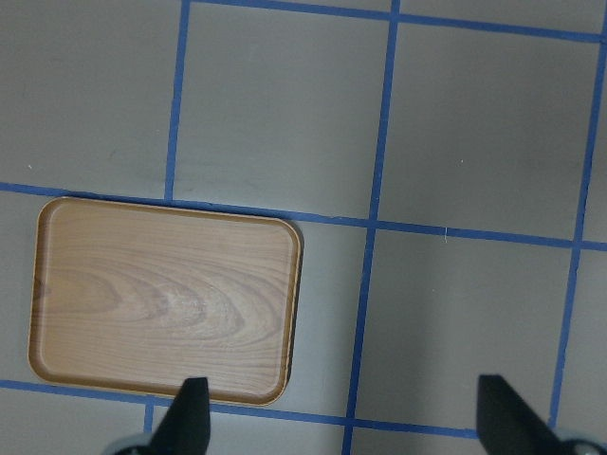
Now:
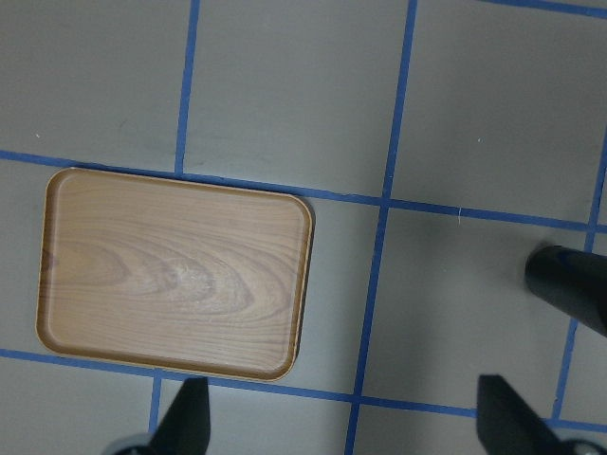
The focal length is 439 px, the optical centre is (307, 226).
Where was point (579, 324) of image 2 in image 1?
[568, 342]
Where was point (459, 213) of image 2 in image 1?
[445, 233]
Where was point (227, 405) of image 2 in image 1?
[220, 430]
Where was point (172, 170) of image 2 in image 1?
[161, 197]
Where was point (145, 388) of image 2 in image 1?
[137, 415]
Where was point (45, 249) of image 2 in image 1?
[36, 278]
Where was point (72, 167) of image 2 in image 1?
[64, 196]
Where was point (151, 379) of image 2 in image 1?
[143, 406]
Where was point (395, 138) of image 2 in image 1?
[380, 161]
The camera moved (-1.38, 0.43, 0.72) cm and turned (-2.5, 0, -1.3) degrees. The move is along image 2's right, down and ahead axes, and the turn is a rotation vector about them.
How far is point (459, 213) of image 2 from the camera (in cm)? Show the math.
In image 1: (445, 233)
Lens distortion: small
With the camera's turn undone = (445, 233) rotated by (2.5, 0, 1.3) degrees = (445, 217)
Disparity in x = 445 - 459 = -14 px
Pixels from centre = 445 - 307 = 138 px
Depth = (focal length * move right - pixels from centre * move ahead) / disparity = (439 * (-1.38) - 138 * 0.72) / (-14) = (-605.82 - 99.36) / (-14) = -705.18 / (-14) = 50.4 cm
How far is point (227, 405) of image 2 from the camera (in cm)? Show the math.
In image 1: (220, 430)
Lens distortion: small
With the camera's turn undone = (220, 430) rotated by (2.5, 0, 1.3) degrees = (217, 405)
Disparity in x = 217 - 227 = -10 px
Pixels from centre = 217 - 307 = -90 px
Depth = (focal length * move right - pixels from centre * move ahead) / disparity = (439 * (-1.38) - (-90) * 0.72) / (-10) = (-605.82 - (-64.8)) / (-10) = -541.02 / (-10) = 54.1 cm
